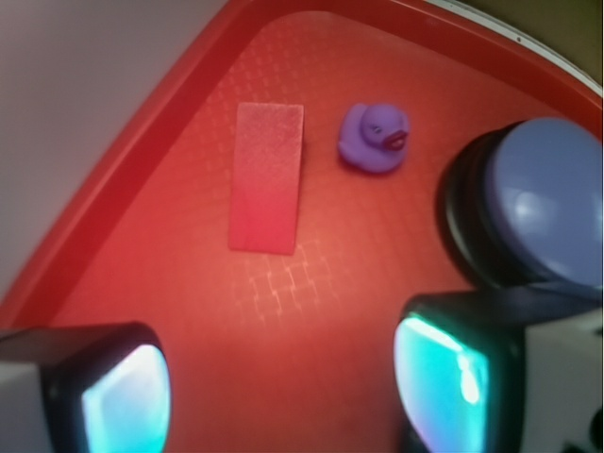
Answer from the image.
<question>The purple duck width?</question>
<answer>To fit around the purple duck, the fingers should spread 3.0 centimetres.</answer>
<question>Roughly how far is the purple duck at pixel (x=374, y=131) from the red tray at pixel (x=277, y=342) in the actual scene?</question>
<answer>A straight line from the purple duck at pixel (x=374, y=131) to the red tray at pixel (x=277, y=342) would be 10.1 centimetres long.</answer>
